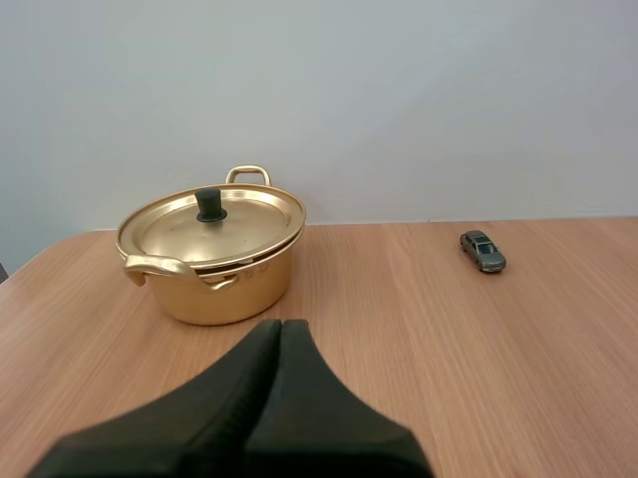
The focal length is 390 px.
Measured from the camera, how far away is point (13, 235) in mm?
522

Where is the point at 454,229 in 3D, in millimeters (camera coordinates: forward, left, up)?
(485, -160, 11)

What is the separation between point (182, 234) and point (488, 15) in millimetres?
368

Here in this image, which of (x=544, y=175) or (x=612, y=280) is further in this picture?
(x=544, y=175)

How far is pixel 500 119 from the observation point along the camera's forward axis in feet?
1.44

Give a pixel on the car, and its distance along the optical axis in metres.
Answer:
(482, 251), 0.408 metres

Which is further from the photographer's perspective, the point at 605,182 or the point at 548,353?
the point at 605,182

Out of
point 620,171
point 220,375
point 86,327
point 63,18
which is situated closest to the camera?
point 220,375

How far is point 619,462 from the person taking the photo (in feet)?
0.74

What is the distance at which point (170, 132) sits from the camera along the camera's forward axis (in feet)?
1.48

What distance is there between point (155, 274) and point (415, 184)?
1.041 ft

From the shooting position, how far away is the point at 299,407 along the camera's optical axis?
65mm

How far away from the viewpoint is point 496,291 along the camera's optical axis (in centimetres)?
37.2

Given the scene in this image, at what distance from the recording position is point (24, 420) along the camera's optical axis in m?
0.26

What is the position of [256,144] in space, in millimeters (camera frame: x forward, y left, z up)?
(458, 82, 110)

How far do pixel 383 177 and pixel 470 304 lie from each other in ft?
0.63

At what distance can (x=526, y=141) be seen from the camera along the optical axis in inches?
17.86

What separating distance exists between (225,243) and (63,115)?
29.0 cm

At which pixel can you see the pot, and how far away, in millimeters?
(208, 257), 303 millimeters
